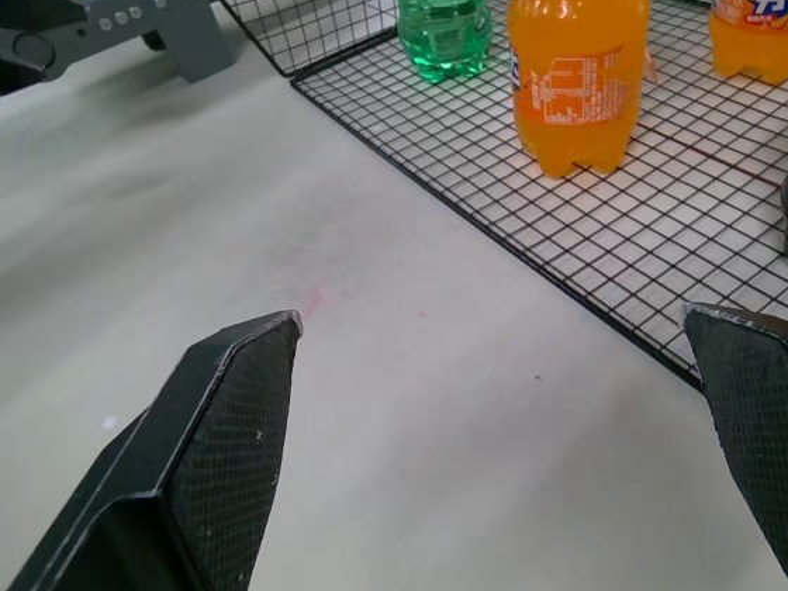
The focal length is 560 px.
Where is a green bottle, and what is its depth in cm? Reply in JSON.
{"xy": [445, 17], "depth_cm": 33.4}
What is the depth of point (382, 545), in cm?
17.3
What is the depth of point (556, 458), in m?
0.185
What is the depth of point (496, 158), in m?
0.308
